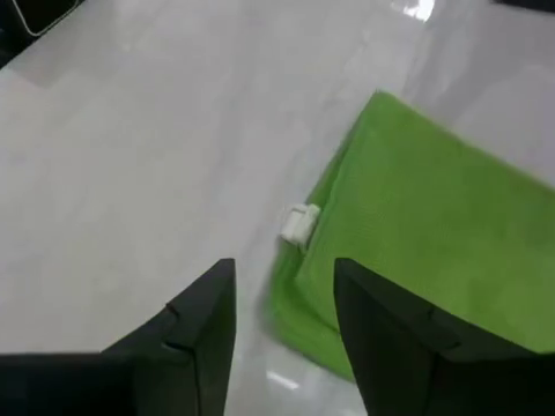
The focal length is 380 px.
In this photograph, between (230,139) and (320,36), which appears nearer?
(230,139)

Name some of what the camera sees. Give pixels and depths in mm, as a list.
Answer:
- small white tag (300,223): 191 mm

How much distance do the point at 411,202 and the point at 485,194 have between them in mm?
51

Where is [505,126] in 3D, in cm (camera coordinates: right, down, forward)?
(15.6, -5.6, 26.7)

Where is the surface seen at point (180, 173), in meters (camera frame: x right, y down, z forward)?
(-0.049, -0.017, 0.186)

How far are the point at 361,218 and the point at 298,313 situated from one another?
6.3 centimetres

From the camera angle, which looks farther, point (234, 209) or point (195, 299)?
point (234, 209)

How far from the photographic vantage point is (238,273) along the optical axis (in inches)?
6.71

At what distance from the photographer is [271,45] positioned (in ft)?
0.812

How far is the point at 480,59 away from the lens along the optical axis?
0.300 metres

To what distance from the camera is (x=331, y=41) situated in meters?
0.265

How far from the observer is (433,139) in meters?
0.238

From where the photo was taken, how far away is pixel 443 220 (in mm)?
215

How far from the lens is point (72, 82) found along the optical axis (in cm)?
19.5

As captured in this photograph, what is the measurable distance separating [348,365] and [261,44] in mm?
199

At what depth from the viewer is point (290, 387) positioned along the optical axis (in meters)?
0.154

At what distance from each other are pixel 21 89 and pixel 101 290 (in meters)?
0.119
